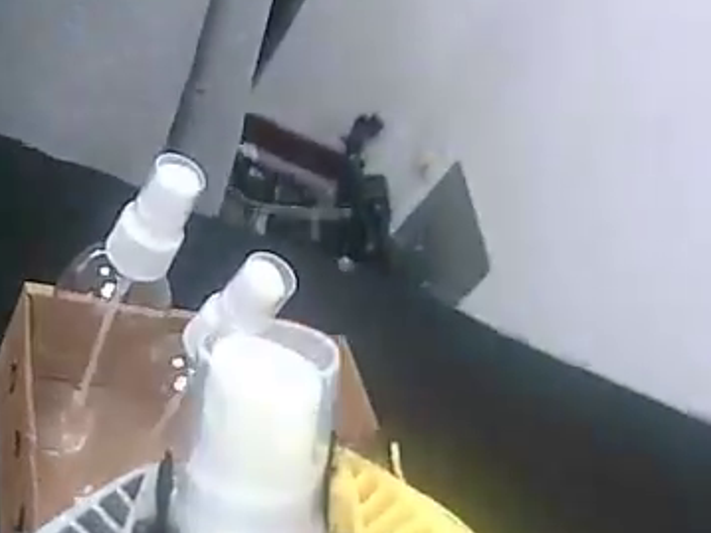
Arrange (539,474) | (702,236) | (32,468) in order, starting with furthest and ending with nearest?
1. (702,236)
2. (539,474)
3. (32,468)

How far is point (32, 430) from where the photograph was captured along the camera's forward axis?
31.2 centimetres

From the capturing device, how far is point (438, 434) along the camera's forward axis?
1.754ft

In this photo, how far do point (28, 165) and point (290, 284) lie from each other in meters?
0.264

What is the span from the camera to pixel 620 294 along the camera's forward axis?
3.890 feet

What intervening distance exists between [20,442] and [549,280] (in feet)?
3.507

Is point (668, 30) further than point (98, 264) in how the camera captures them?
Yes

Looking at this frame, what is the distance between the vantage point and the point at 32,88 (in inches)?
26.25

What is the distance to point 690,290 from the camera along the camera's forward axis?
1.089 metres

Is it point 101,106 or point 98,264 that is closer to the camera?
point 98,264

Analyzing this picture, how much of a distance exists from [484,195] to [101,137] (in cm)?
88.8

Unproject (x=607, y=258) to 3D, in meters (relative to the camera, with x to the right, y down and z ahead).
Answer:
(0.329, -0.009, 1.218)

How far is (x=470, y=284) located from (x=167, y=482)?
1377mm

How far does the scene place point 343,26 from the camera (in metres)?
2.033

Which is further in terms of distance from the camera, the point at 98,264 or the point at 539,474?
the point at 539,474

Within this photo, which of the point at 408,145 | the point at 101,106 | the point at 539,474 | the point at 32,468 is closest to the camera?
the point at 32,468

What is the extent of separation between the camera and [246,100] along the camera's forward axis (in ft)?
2.467

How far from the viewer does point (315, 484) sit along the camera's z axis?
119mm

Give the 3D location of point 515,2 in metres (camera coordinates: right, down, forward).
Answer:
(0.259, -0.428, 1.532)

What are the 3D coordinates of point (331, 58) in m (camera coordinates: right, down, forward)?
(-0.055, -0.462, 2.044)

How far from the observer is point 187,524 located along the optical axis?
0.375 feet

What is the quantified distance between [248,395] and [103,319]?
9.91 inches

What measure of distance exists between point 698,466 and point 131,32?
0.528m
